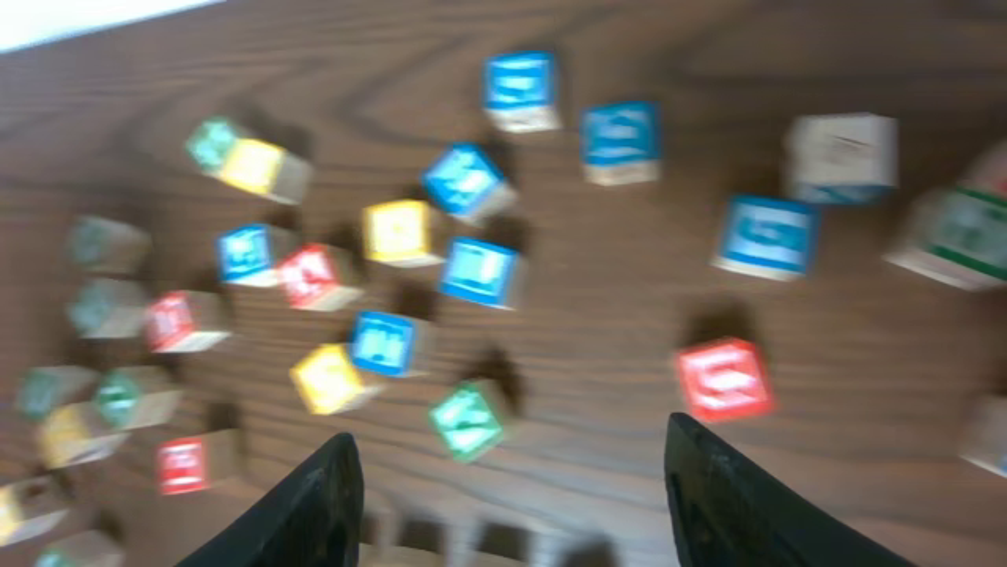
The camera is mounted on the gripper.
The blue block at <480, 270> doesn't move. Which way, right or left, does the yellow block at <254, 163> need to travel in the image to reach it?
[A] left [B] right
[B] right
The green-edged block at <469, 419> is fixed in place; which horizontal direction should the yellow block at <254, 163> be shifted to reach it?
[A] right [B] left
[A] right
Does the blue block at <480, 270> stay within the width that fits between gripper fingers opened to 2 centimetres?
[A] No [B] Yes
[A] No
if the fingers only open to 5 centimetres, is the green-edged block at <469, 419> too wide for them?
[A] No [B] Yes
[A] No
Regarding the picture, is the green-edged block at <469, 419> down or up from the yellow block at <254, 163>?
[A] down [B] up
[A] down
